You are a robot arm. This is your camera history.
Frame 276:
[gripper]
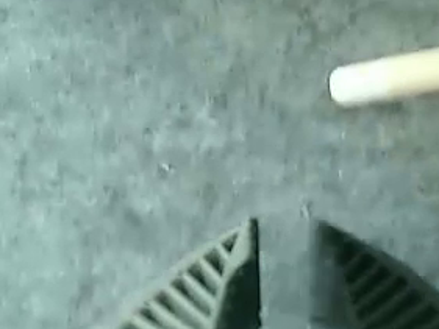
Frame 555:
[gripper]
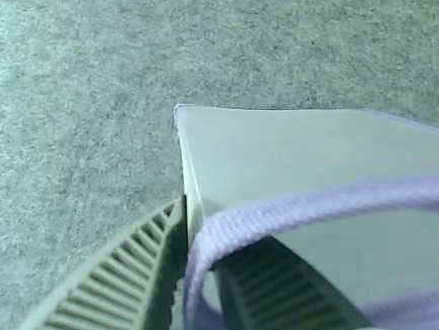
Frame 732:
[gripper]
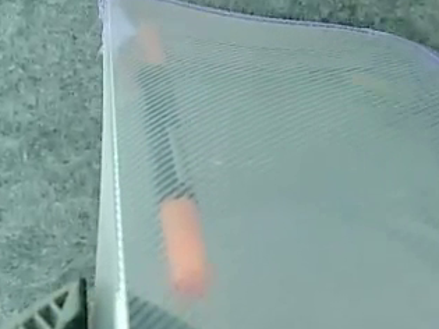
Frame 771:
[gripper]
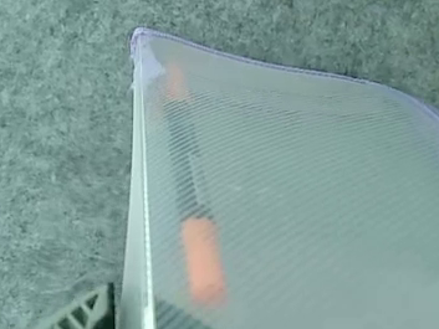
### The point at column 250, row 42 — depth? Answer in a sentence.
It's roughly 0.237 m from the lens.

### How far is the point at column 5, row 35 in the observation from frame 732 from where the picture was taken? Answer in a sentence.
I'd say 0.222 m.

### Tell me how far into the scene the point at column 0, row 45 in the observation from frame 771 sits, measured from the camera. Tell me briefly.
Roughly 0.216 m.

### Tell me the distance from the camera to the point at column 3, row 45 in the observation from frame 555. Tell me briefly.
0.261 m from the camera.

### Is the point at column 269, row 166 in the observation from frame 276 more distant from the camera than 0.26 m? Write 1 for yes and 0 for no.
0

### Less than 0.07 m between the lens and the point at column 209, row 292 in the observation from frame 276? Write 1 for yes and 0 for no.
0

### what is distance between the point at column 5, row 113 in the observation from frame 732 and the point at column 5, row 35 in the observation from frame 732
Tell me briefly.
Roughly 0.028 m.

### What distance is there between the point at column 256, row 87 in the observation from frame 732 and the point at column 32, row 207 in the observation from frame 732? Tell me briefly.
About 0.095 m.

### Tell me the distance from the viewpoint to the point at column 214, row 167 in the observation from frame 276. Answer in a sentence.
Its depth is about 0.187 m.

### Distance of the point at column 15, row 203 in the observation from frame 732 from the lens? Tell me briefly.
Around 0.231 m.

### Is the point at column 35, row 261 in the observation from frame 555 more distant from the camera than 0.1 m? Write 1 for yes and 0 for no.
1

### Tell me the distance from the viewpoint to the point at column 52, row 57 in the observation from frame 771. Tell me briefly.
About 0.221 m.

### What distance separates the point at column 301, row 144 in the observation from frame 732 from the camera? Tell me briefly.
Roughly 0.186 m.

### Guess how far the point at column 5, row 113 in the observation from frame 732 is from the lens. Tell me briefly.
Somewhere near 0.225 m.

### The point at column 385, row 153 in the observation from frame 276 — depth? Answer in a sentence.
The camera is 0.185 m from the point at column 385, row 153 in the observation from frame 276.

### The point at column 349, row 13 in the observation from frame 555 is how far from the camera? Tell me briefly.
0.312 m.

